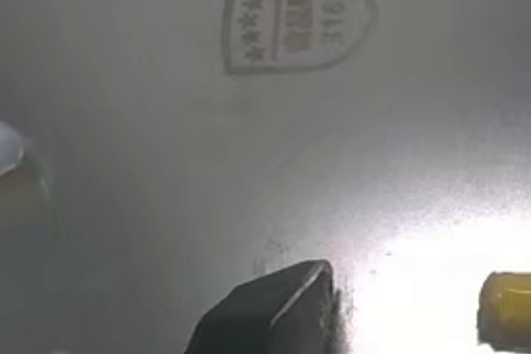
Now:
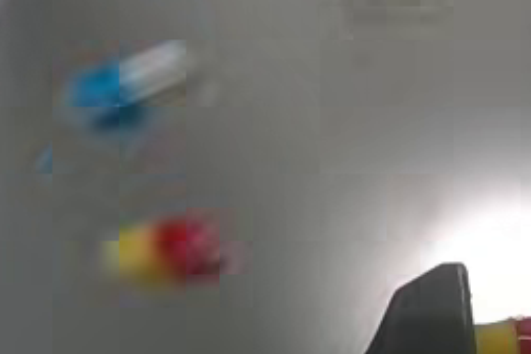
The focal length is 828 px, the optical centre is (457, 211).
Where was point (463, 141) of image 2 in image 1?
[387, 214]
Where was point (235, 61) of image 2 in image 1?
[83, 135]
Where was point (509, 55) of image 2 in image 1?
[432, 100]
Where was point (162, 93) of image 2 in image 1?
out of view
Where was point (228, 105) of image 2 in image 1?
[79, 193]
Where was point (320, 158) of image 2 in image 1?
[206, 252]
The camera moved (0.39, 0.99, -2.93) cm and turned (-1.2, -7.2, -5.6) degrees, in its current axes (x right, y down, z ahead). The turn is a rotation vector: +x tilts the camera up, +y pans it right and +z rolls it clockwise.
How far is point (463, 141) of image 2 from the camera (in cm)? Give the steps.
In image 1: (387, 214)
Lens distortion: small
With the camera's turn undone = (387, 214) rotated by (1.2, 7.2, 5.6) degrees = (492, 195)
Parallax in y = 195 - 141 = 54 px
Pixels from centre = 195 - 211 = -16 px
Depth = (focal length · move down - pixels from centre · move ahead) / parallax = (828 · 0.99 - (-16) · (-2.93)) / 54 = (819.72 - 46.88) / 54 = 772.84 / 54 = 14.3 cm
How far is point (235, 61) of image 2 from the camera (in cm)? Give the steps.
In image 1: (83, 135)
Lens distortion: small
With the camera's turn undone = (83, 135) rotated by (1.2, 7.2, 5.6) degrees = (211, 92)
Parallax in y = 92 - 61 = 31 px
Pixels from centre = 92 - 211 = -119 px
Depth = (focal length · move down - pixels from centre · move ahead) / parallax = (828 · 0.99 - (-119) · (-2.93)) / 31 = (819.72 - 348.67) / 31 = 471.05 / 31 = 15.2 cm
